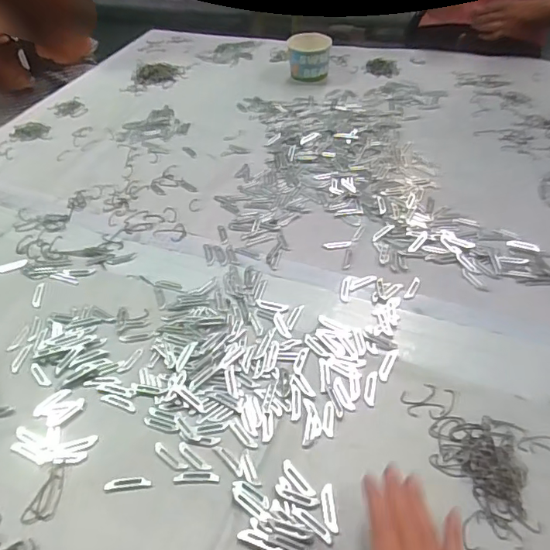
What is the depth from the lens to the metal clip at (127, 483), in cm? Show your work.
Opposite edges: (103, 486), (151, 482)
Actual size parallel to the image plane ≈ 4.5 cm
Size in pixels = √((151 - 103)² + (486 - 482)²) = 48 px
Focal length ≈ 490 px
Depth = focal length · actual size / size in pixels = 490 · 4.5 / 48 = 45.9 cm
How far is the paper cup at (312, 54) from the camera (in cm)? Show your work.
Opposite edges: (309, 32), (309, 82)
Actual size parallel to the image plane ≈ 10.5 cm
Size in pixels = 82 - 32 = 50 px
Depth = focal length · actual size / size in pixels = 490 · 10.5 / 50 = 102.9 cm
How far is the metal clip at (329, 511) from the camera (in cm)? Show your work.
Opposite edges: (326, 483), (334, 534)
Actual size parallel to the image plane ≈ 4.6 cm
Size in pixels = √((334 - 326)² + (534 - 483)²) = 52 px
Depth = focal length · actual size / size in pixels = 490 · 4.6 / 52 = 43.3 cm
